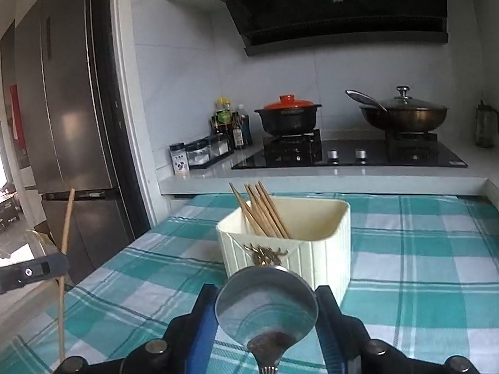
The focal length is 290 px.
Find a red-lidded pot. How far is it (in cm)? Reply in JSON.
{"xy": [289, 116], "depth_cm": 96.6}
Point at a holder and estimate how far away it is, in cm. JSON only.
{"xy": [318, 252], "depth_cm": 31.6}
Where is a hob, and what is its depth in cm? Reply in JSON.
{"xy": [346, 158], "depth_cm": 88.2}
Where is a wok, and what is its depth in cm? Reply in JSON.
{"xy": [404, 113], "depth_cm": 76.7}
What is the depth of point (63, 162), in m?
1.078
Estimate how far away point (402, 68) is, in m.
1.022
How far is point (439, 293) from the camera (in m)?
0.357
